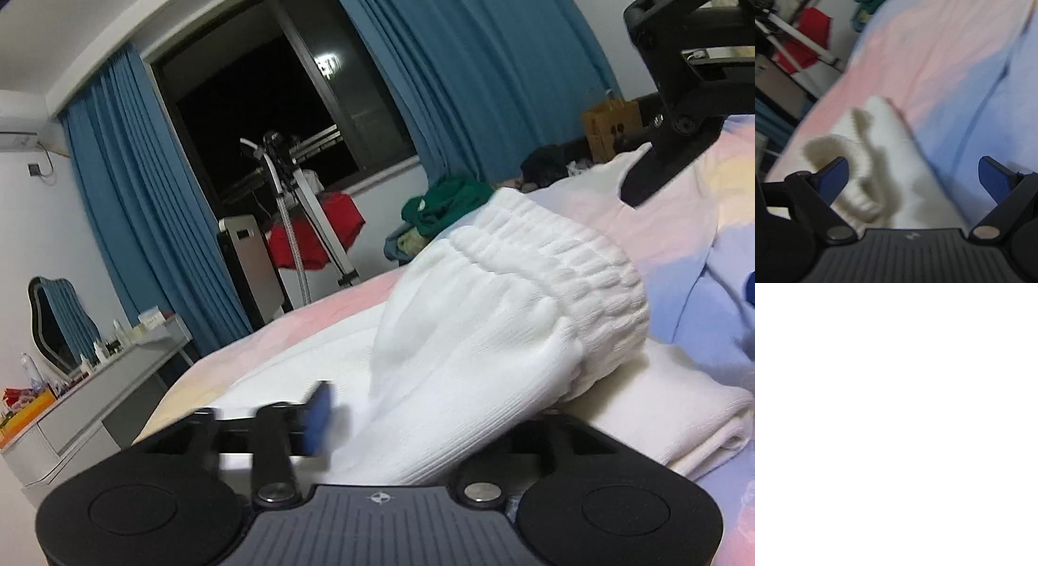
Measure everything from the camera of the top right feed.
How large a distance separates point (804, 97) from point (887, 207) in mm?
1320

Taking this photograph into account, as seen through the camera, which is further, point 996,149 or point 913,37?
point 913,37

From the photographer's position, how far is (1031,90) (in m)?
0.20

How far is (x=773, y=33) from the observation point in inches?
43.67

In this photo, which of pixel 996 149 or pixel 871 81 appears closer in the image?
pixel 996 149

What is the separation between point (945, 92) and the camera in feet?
0.99

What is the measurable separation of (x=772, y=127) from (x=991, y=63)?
202.9 cm

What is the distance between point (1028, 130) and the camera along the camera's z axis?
18.9cm

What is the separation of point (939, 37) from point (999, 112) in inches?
7.80

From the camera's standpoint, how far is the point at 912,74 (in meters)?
0.37

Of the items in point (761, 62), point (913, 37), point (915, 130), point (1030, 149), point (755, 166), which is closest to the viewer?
point (1030, 149)

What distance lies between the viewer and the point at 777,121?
1916 millimetres

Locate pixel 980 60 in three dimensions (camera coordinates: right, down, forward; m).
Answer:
(0.100, -0.095, 0.276)

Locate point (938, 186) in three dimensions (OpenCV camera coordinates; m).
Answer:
(0.040, 0.044, 0.236)

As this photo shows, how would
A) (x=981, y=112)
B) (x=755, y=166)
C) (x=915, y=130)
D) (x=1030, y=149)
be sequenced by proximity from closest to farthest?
(x=1030, y=149) → (x=981, y=112) → (x=915, y=130) → (x=755, y=166)

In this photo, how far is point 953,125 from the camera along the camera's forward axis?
26.4 centimetres

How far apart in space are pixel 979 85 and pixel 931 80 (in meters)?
0.09

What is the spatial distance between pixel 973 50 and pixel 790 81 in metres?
1.25

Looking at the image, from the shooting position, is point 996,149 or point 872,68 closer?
point 996,149

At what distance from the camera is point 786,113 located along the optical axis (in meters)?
1.10

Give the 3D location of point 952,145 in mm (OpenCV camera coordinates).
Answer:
(57, 4, 252)

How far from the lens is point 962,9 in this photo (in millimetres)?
353

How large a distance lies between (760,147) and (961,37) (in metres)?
1.86
